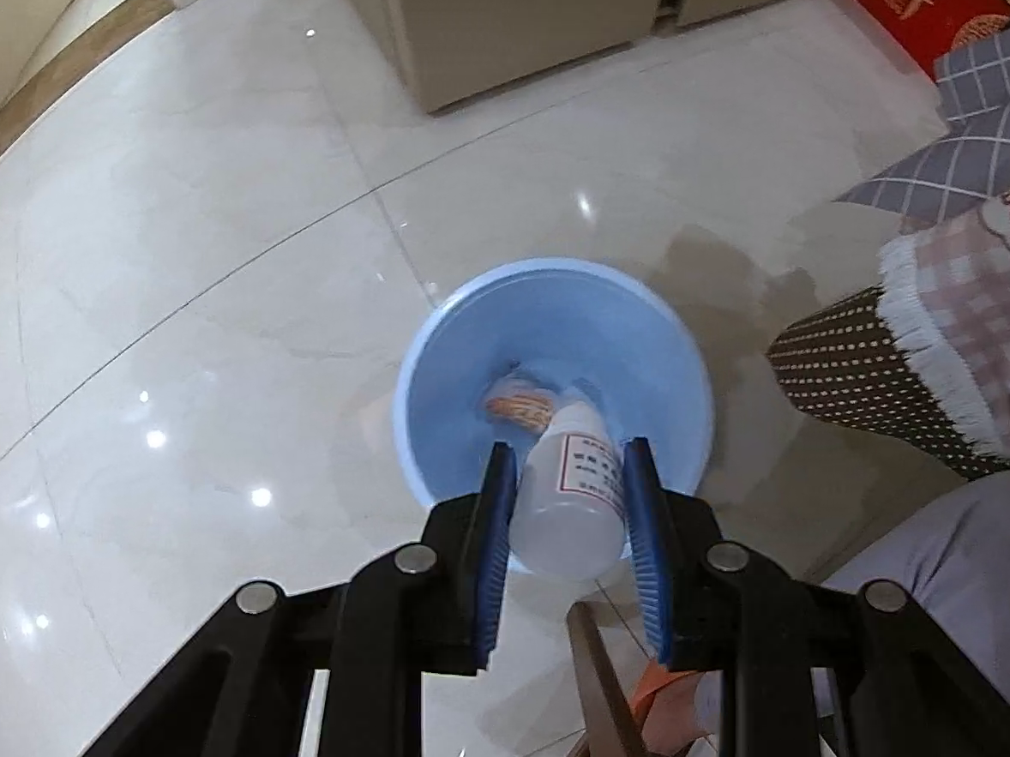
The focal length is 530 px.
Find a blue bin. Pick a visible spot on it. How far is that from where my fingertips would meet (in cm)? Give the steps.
Where the fingertips would meet: at (566, 463), depth ≈ 13.1 cm
Blue bin: at (568, 319), depth ≈ 51.8 cm
Ahead = object depth − fingertip depth = 51.8 − 13.1 = 38.7 cm
Right of the fingertips ≈ 0.2 cm
Down from the fingertips ≈ -4.1 cm
Total distance = √(ahead² + right² + down²) = √(38.7² + 0.2² + (-4.1)²) = 38.9 cm
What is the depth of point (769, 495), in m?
0.639
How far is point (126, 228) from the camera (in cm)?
66.3
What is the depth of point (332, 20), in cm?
80.1
